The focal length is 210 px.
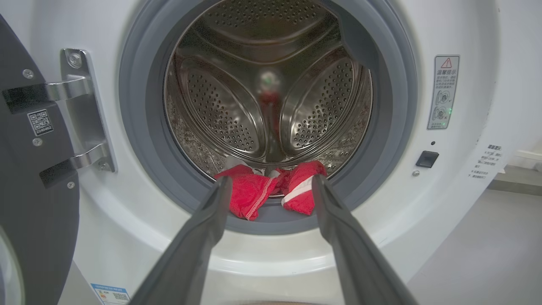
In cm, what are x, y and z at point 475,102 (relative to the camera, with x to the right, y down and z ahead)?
(21.8, -5.0, 20.8)

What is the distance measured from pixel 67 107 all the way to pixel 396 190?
15.39 inches

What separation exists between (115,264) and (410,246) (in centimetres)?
46.5

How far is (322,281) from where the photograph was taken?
0.35 metres

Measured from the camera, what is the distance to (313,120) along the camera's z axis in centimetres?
57.8

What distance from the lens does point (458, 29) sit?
179mm

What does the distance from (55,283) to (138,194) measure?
0.12 m

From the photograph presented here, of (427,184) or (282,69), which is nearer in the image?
(427,184)

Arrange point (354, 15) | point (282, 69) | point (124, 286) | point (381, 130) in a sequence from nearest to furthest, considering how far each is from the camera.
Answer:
point (354, 15) < point (381, 130) < point (124, 286) < point (282, 69)

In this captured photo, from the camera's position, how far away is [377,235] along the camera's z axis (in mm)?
307

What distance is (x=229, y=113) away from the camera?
59.2 cm

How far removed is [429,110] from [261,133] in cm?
45.3

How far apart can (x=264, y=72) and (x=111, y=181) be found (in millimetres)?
412

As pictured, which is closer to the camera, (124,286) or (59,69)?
(59,69)

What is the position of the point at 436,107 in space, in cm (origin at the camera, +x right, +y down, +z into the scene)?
(18.2, -4.5, 21.9)

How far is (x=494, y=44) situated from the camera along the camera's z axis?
173 mm

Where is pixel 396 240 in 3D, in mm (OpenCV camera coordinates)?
(185, 135, 296)

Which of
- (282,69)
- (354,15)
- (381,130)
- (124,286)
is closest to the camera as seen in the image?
(354,15)

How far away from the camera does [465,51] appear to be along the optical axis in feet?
0.62

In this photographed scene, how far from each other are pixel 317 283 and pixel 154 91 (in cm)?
38.3

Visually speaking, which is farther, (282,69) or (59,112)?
(282,69)

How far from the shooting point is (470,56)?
7.50 inches

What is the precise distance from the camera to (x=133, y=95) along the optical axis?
0.682ft
